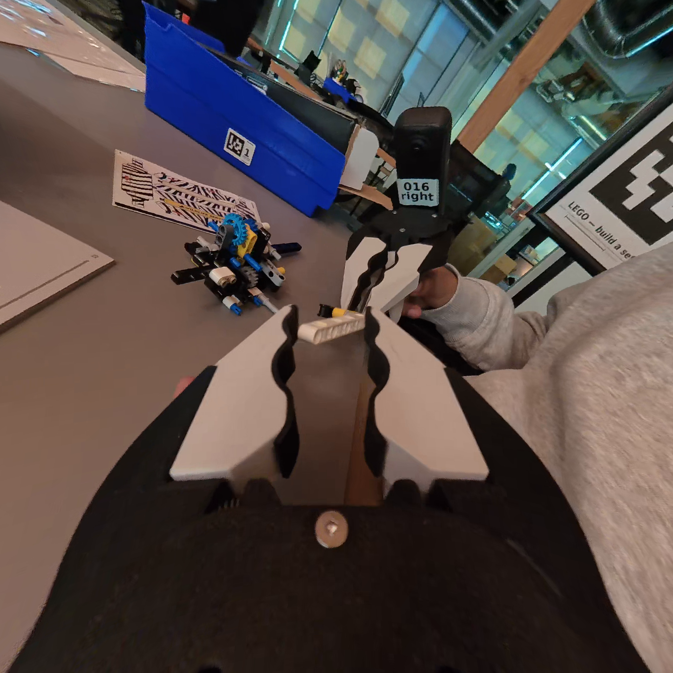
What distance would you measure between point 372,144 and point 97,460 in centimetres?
49.4

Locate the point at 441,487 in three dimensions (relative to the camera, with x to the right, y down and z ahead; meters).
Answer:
(0.023, 0.033, 0.062)

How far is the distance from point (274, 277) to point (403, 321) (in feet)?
0.658

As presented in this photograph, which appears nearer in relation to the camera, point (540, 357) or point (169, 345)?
point (169, 345)

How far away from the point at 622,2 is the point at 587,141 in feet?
8.684

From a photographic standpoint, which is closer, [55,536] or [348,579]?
[348,579]

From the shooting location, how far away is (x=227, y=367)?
9.3cm

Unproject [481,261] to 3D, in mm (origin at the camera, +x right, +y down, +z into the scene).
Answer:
(2091, -1082, 4083)

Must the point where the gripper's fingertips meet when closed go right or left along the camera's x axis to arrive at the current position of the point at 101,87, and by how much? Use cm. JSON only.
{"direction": "left", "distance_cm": 29.5}

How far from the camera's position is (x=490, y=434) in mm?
72

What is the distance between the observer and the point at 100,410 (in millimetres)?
132

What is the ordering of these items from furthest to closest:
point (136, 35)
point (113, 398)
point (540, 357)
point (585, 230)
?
point (136, 35)
point (585, 230)
point (540, 357)
point (113, 398)

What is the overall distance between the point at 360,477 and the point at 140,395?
14.0cm

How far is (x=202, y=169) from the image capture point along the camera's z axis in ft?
1.182

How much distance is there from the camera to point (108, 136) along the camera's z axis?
29.1cm

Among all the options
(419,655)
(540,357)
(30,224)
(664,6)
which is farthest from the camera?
(664,6)

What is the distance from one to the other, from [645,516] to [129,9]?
10.658 feet

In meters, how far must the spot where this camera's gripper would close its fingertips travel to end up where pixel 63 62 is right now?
0.495

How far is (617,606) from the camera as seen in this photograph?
124 mm

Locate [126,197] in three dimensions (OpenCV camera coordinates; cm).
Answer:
(-18.0, -12.0, 24.3)

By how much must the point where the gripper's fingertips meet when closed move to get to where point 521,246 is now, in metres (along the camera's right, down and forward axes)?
(2.787, -1.333, 4.095)

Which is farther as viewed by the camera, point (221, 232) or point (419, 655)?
point (221, 232)

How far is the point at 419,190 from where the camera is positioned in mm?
268

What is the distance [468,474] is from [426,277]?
25.2 cm

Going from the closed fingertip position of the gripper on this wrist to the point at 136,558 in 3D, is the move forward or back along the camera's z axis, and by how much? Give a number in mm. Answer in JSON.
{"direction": "back", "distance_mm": 103}

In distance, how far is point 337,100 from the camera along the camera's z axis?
4.486ft

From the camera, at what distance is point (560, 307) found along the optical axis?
34.7cm
